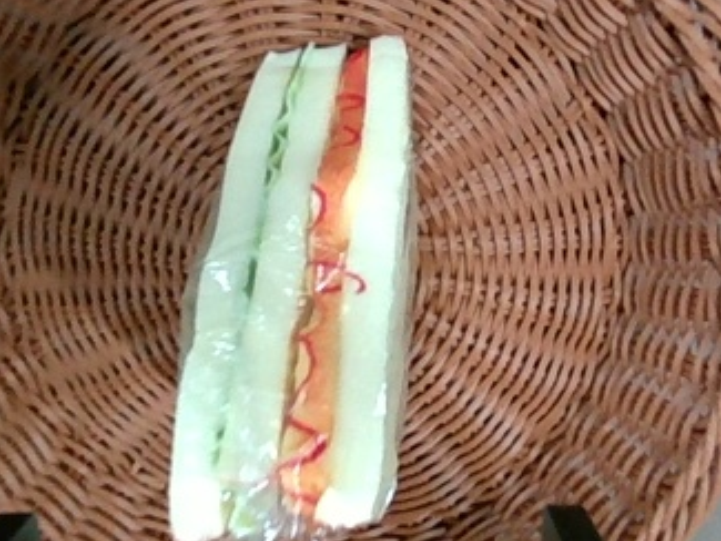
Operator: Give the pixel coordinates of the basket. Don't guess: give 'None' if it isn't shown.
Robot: [617, 247]
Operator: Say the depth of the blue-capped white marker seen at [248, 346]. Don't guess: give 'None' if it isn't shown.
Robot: None
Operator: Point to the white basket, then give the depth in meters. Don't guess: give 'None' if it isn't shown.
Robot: None
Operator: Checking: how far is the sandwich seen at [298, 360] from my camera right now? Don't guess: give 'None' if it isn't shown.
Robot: Its depth is about 0.21 m.
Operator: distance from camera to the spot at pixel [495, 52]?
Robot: Approximately 0.27 m.
